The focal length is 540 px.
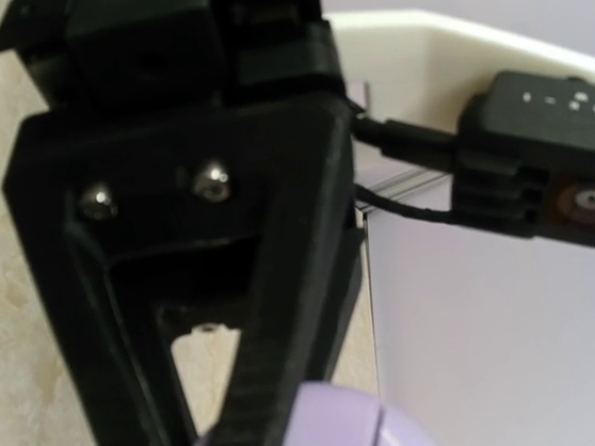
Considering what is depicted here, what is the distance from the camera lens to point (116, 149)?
0.09 meters

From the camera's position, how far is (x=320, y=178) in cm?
8.5

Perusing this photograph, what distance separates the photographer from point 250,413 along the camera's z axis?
0.08 meters

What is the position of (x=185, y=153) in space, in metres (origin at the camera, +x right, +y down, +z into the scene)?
(-0.019, -0.012, 0.090)

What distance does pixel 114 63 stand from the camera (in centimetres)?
8.9

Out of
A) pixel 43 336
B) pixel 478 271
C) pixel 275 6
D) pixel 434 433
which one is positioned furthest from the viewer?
pixel 478 271

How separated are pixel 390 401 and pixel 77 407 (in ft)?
1.80

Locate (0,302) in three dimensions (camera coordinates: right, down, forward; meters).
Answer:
(-0.217, 0.058, 0.366)

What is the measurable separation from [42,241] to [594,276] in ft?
2.55

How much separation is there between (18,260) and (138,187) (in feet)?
1.17

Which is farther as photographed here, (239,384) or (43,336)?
(43,336)

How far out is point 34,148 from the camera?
92 mm

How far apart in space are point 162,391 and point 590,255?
30.17 inches

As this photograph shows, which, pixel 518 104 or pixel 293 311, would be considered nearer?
pixel 293 311

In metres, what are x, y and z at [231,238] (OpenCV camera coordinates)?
(-0.011, 0.003, 0.094)

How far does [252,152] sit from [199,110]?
13 mm

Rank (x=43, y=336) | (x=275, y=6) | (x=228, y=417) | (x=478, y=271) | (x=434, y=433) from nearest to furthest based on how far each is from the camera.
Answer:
(x=228, y=417) → (x=275, y=6) → (x=43, y=336) → (x=434, y=433) → (x=478, y=271)

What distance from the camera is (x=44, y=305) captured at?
86 millimetres

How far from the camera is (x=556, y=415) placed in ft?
2.15

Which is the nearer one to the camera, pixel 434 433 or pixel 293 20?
pixel 293 20

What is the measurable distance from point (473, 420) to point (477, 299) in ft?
0.61

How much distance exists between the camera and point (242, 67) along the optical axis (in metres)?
0.09

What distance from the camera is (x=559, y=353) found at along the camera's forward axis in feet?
2.27
